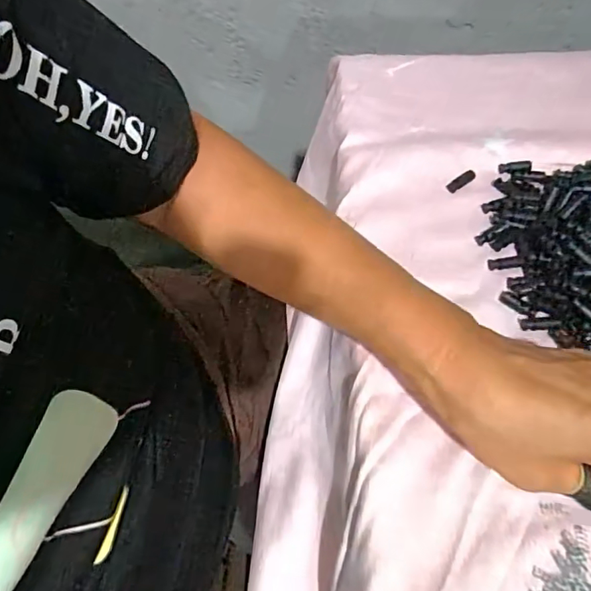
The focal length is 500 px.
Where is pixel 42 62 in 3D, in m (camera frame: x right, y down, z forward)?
(-0.100, -0.092, 0.196)

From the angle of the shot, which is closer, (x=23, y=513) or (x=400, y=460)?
(x=23, y=513)

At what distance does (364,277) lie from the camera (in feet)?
0.90

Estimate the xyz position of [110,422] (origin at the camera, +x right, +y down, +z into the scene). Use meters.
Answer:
(-0.086, 0.059, 0.238)

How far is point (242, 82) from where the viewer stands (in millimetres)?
830

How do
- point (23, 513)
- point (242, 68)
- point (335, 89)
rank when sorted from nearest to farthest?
point (23, 513), point (335, 89), point (242, 68)

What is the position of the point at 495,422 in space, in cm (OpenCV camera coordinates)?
(9.9, 6.2, 25.2)

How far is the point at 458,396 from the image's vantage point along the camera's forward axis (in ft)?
0.84

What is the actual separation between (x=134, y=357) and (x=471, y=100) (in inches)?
14.20

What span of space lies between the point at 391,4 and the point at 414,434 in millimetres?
634

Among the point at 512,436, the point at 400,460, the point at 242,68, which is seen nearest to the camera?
the point at 512,436

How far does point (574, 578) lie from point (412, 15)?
0.70 metres

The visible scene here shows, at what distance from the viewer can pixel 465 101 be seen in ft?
1.46

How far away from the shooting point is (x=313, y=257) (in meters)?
0.28

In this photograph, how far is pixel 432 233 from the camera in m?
0.39

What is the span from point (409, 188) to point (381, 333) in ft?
0.57

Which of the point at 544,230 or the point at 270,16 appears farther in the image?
the point at 270,16

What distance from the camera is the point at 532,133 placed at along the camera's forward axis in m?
0.42

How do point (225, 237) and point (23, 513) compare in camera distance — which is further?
point (225, 237)

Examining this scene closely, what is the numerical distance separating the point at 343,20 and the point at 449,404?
653mm

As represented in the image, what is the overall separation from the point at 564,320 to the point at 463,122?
0.638 feet

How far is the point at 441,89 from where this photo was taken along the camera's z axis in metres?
0.45

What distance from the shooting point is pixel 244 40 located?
768mm
